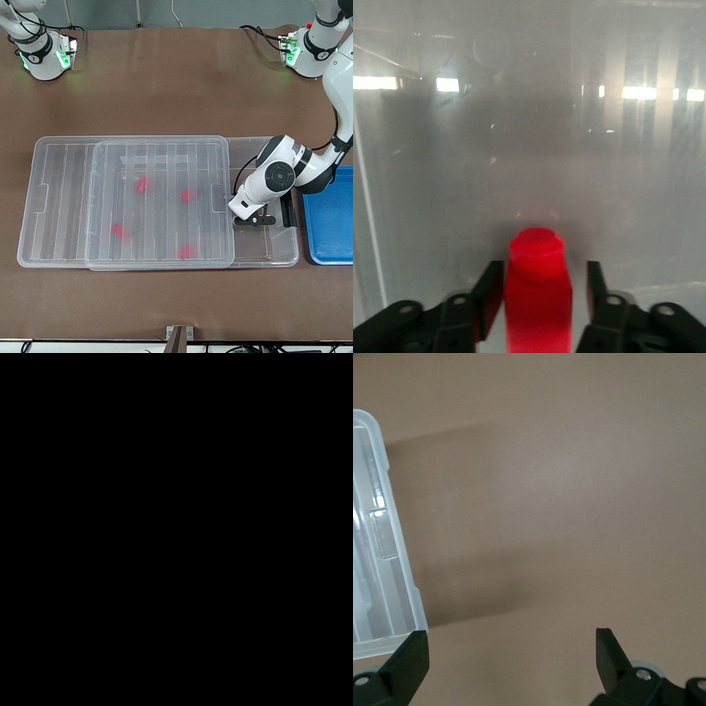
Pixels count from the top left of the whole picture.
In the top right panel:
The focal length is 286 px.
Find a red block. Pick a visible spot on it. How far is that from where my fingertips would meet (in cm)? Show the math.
Where the fingertips would meet: at (543, 287), depth ≈ 16.4 cm
Red block: at (538, 295), depth ≈ 12.4 cm
Forward = object depth − fingertip depth = 12.4 − 16.4 = -4.0 cm
Right of the fingertips ≈ 0.0 cm
Down from the fingertips ≈ -1.2 cm
Total distance = √(forward² + right² + down²) = √((-4.0)² + 0.0² + (-1.2)²) = 4.2 cm
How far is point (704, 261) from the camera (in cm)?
17.5
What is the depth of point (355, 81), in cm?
12.9
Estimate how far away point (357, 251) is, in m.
0.150
